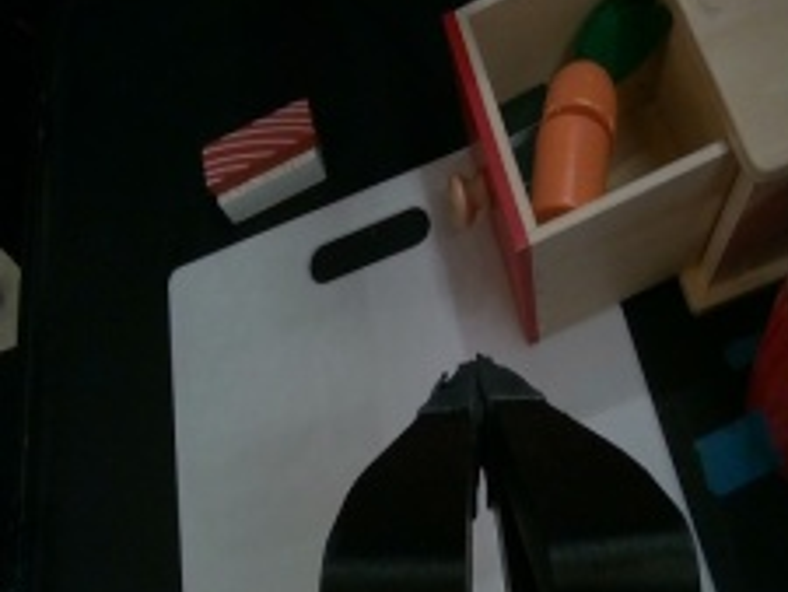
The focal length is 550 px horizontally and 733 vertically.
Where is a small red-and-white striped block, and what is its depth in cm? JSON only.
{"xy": [257, 152], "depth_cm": 36.1}
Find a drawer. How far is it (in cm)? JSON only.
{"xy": [618, 246], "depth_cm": 27.1}
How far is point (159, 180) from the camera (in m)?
0.408
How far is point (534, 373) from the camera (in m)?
0.315
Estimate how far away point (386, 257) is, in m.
0.355
